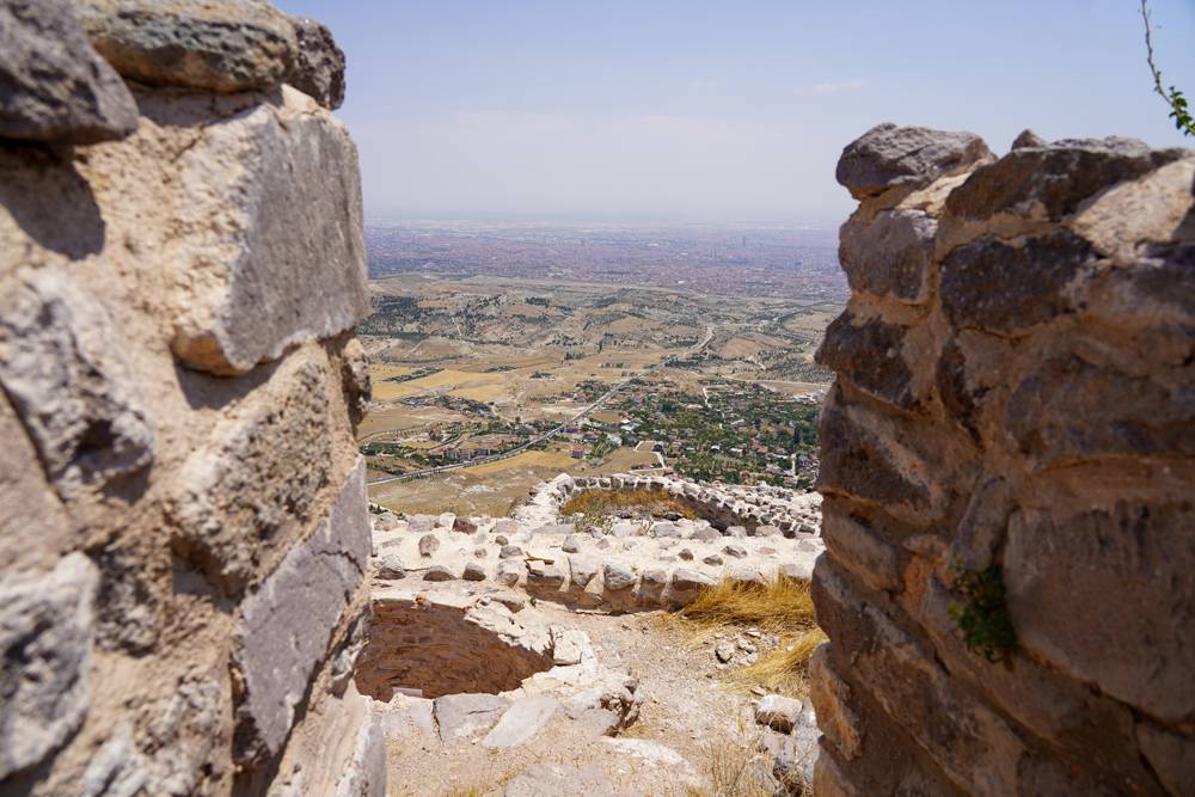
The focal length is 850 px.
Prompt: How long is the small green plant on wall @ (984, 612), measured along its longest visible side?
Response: 0.17 meters

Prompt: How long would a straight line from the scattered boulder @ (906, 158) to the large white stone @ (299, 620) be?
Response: 1.34 meters

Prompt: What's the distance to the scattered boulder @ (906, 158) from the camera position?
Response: 1.60 meters

